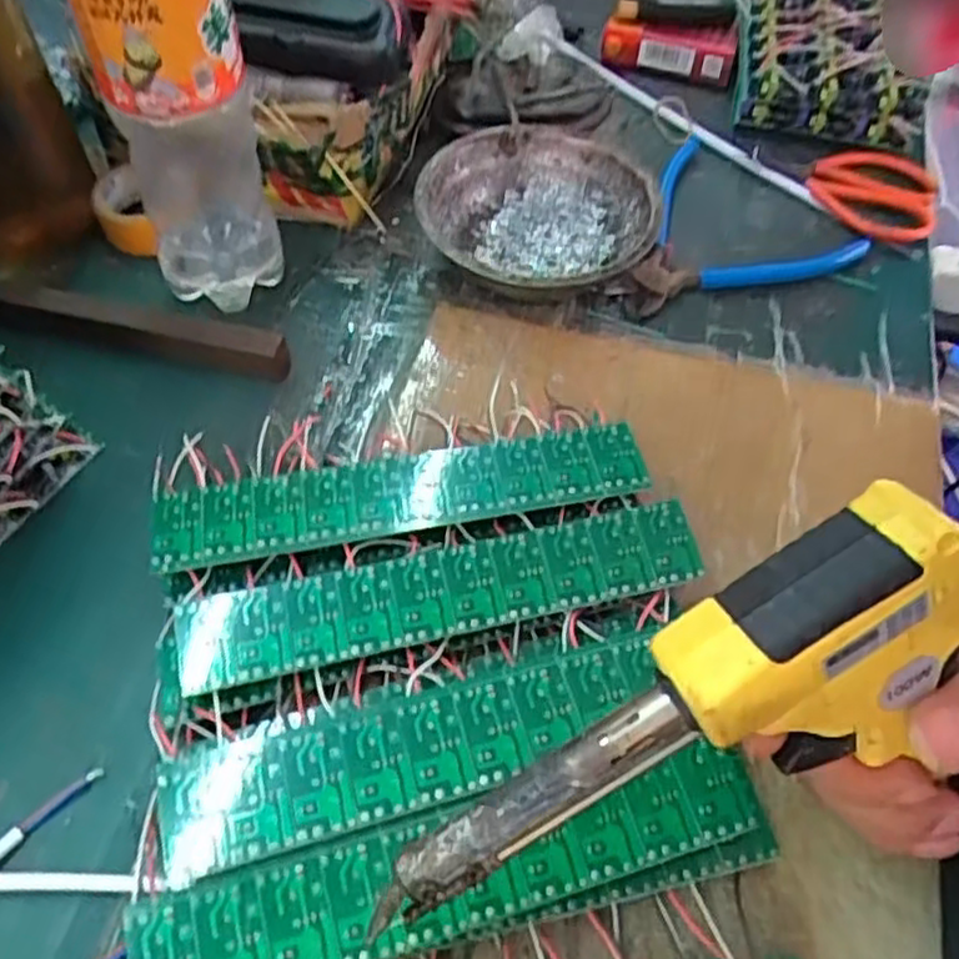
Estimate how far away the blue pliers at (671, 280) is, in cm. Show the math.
Edges: (672, 155), (856, 264)
Physical size parallel to the image plane ~ 12.5 cm
Apparent size = sqrt((856 - 672)**2 + (264 - 155)**2) = 214 px
Focal length ~ 860 px
Distance = focal length * physical size / apparent size = 860 * 12.5 / 214 = 50.2 cm
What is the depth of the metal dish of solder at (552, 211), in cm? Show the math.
Edges: (413, 208), (660, 208)
Physical size parallel to the image plane ~ 13.5 cm
Apparent size = 660 - 413 = 247 px
Distance = focal length * physical size / apparent size = 860 * 13.5 / 247 = 47.0 cm
